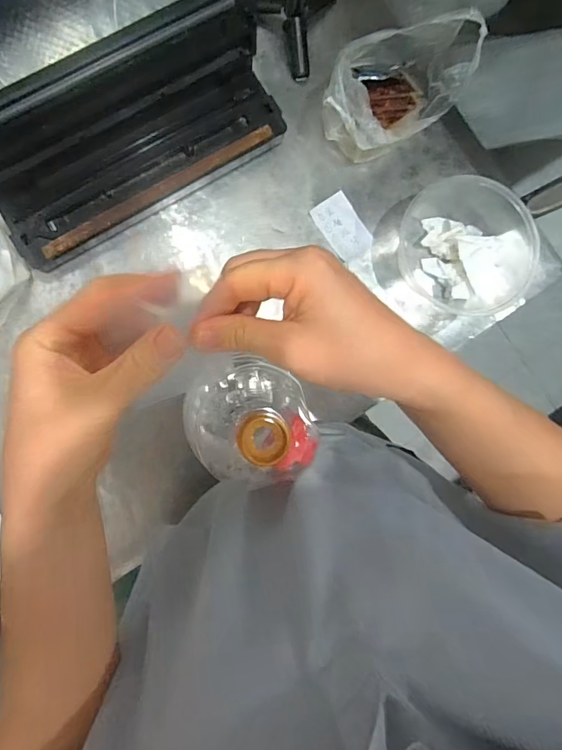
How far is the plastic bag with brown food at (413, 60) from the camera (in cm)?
54.9
